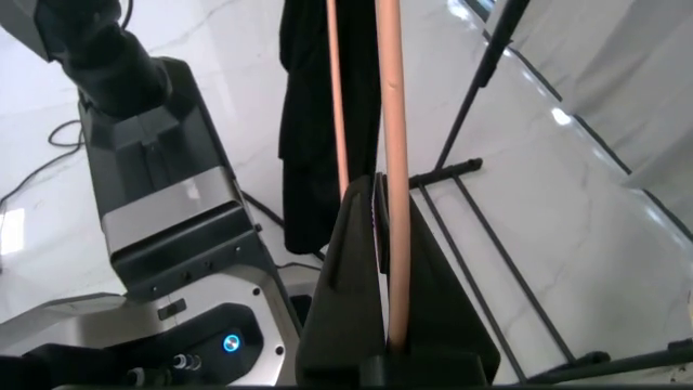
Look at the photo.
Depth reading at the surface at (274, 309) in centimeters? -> 34.5
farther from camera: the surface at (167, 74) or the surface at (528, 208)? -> surface at (528, 208)
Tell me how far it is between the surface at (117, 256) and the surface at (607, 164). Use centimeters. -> 165.4
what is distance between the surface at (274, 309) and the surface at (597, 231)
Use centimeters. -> 131.6
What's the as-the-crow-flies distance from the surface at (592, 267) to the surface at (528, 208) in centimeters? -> 27.4
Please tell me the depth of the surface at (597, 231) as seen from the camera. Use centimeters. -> 123.9
